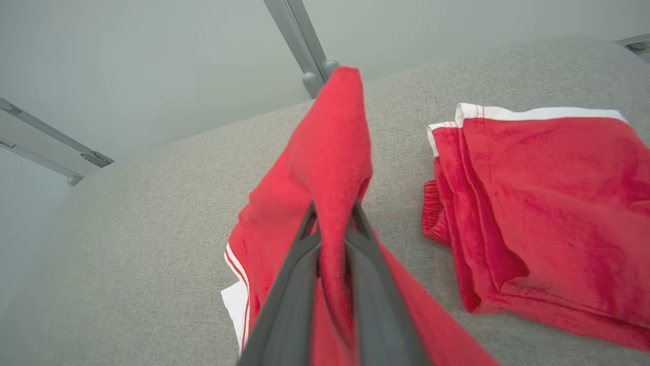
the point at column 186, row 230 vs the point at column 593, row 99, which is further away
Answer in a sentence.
Of the point at column 186, row 230 and the point at column 593, row 99, the more distant from the viewpoint is the point at column 186, row 230.
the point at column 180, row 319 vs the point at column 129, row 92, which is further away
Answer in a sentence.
Of the point at column 180, row 319 and the point at column 129, row 92, the more distant from the viewpoint is the point at column 129, row 92.
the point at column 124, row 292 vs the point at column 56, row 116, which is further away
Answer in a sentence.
Of the point at column 124, row 292 and the point at column 56, row 116, the more distant from the viewpoint is the point at column 56, row 116.
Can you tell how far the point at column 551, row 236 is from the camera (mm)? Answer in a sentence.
Seen from the camera, the point at column 551, row 236 lies at a depth of 145 mm.
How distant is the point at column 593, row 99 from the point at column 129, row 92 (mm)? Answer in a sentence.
The point at column 593, row 99 lies at a distance from the point at column 129, row 92 of about 966 mm.
